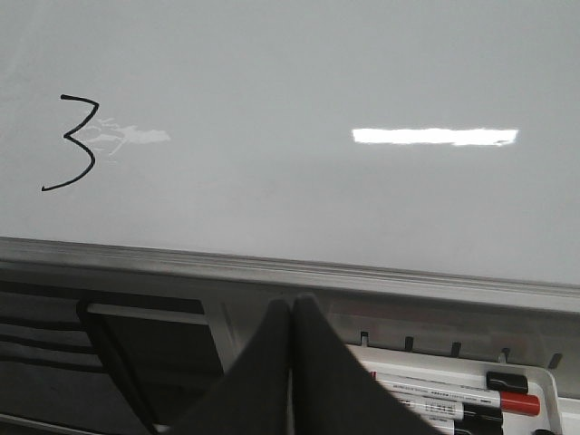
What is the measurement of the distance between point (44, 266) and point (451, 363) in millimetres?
359

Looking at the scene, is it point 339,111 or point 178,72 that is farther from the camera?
point 178,72

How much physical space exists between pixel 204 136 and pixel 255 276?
108 mm

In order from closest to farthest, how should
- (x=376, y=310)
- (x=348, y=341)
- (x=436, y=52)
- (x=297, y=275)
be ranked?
(x=436, y=52) → (x=297, y=275) → (x=376, y=310) → (x=348, y=341)

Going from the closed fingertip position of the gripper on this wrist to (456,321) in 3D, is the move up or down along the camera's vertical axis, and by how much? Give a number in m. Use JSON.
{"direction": "down", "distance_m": 0.061}

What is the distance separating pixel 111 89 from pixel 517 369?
1.328ft

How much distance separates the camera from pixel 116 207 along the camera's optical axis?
34.5 centimetres

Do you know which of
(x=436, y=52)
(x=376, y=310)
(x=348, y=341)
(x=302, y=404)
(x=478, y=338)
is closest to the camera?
(x=302, y=404)

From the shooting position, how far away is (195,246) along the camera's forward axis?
1.097 feet

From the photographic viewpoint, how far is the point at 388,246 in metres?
0.302

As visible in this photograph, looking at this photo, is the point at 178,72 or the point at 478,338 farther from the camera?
the point at 478,338

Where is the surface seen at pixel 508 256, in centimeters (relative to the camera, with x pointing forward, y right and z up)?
(28.6, 13.7, -3.1)

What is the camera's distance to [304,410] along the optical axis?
0.082 metres

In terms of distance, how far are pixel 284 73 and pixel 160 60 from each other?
0.092m

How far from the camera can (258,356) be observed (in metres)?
0.084

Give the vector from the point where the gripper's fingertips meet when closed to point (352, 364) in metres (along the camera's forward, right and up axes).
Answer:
(-0.037, 0.010, 0.003)

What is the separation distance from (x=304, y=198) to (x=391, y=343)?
0.182 metres

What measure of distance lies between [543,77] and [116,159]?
0.296m

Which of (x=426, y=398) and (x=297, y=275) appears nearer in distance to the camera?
(x=297, y=275)

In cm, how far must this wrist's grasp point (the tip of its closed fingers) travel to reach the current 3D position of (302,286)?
19.9

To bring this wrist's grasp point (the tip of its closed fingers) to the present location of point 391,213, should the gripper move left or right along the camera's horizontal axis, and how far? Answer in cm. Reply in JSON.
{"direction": "right", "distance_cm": 6.5}

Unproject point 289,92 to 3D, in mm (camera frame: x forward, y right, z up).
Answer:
(303, -3, 78)

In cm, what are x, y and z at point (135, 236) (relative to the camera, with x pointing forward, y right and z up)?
(34.4, -12.2, -2.2)

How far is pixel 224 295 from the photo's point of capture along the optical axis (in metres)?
0.392

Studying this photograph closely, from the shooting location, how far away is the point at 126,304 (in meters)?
0.452

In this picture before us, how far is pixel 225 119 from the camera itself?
316 mm

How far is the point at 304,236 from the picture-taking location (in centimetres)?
31.4
